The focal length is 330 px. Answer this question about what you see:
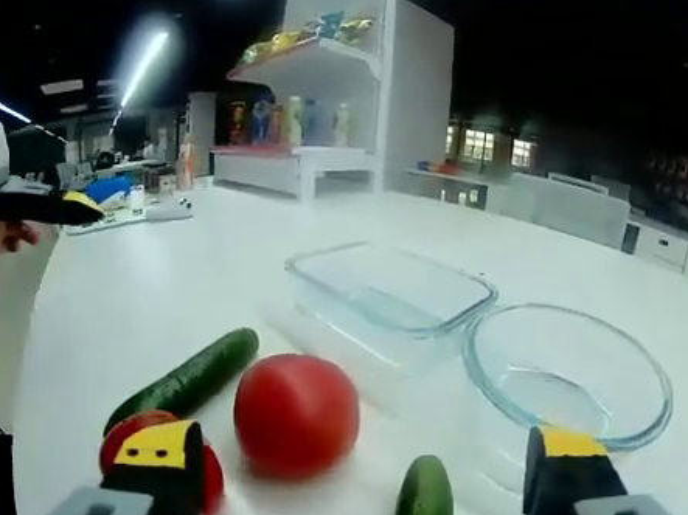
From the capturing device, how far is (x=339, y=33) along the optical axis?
3.236 ft

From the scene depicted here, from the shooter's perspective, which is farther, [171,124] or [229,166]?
[171,124]

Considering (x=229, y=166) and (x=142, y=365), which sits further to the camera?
(x=229, y=166)

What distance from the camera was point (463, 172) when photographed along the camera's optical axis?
9.118 ft

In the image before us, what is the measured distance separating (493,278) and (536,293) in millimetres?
74

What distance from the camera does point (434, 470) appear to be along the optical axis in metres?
0.135

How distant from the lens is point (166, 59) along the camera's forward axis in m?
4.354

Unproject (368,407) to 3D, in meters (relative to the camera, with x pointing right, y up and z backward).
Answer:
(0.017, -0.110, -0.222)

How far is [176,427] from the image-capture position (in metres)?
0.089

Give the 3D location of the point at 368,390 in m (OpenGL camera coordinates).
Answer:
(0.019, -0.103, -0.239)

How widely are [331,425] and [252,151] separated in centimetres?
113.5

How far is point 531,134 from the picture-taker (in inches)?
120.95

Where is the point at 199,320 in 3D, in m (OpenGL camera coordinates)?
(-0.156, -0.066, -0.323)

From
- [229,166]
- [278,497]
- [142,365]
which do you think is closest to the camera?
[278,497]

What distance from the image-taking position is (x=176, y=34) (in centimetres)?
361.2

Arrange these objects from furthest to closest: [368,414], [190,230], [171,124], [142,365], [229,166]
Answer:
[171,124]
[229,166]
[190,230]
[142,365]
[368,414]

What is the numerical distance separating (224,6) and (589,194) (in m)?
4.555

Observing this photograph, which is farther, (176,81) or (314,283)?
(176,81)

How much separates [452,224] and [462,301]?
0.544 metres

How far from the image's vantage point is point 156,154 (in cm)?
573.0

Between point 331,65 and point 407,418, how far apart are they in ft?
3.951

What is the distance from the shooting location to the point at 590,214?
2.644ft

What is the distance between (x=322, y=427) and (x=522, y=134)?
391.2 cm
